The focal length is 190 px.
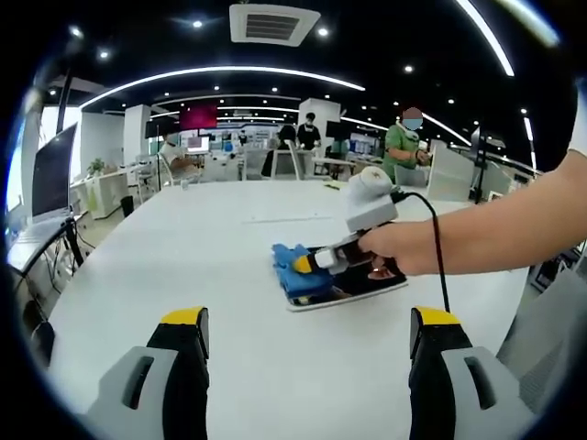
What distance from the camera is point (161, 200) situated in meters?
0.689

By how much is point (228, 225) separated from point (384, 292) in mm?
416

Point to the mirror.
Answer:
(362, 284)

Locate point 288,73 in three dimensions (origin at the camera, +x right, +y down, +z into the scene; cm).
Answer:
(-39.6, -382.1, 384.4)

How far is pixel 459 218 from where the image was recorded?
0.501ft

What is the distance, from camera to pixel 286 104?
5.663 m

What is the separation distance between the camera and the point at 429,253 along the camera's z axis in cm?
17.4

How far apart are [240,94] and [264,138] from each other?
68.46 inches

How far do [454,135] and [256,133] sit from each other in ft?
22.626

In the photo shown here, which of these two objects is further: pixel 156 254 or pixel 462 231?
pixel 156 254

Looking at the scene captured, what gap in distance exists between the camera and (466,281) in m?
0.318

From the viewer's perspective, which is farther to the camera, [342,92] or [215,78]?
[342,92]

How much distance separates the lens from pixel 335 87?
15.194ft

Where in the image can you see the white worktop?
[182,247]

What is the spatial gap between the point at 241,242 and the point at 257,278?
0.450 feet

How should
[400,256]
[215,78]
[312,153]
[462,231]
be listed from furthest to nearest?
[215,78] → [312,153] → [400,256] → [462,231]

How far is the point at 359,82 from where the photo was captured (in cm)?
390.2

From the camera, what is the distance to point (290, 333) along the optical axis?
225 mm

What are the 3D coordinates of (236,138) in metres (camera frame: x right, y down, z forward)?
(-2.249, -2.831, 5.737)

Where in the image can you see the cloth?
(293, 267)
